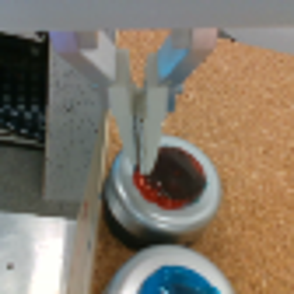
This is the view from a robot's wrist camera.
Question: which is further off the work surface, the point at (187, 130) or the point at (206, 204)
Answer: point at (206, 204)

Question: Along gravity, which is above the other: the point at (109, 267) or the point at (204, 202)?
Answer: point at (204, 202)

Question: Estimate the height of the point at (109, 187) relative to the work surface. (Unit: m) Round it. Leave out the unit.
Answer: 0.03

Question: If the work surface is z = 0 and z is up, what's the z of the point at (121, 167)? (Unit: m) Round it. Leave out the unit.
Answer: 0.04

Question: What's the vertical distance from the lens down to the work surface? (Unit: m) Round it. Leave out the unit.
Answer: 0.21

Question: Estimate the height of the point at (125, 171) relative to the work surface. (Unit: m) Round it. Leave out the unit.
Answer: 0.04

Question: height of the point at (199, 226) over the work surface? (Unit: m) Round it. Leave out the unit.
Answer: 0.03

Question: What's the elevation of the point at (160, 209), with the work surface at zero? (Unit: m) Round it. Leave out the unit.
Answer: 0.04

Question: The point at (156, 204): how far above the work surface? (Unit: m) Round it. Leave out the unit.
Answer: 0.04

